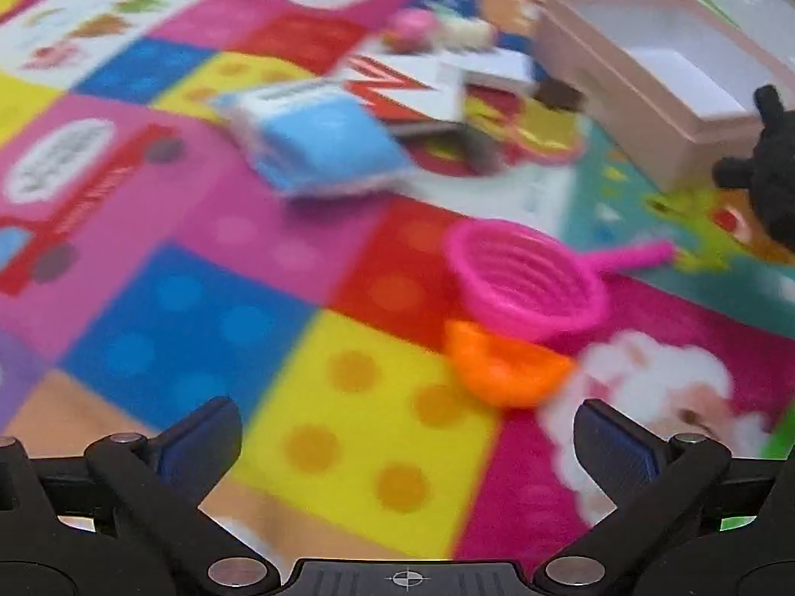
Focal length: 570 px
* **longest extent of the orange cup at pixel column 502, row 365:** 6 cm.
* **the orange cup at pixel column 502, row 365 breadth:** 3 cm.
* **the orange cup at pixel column 502, row 365 camera range:** 25 cm.
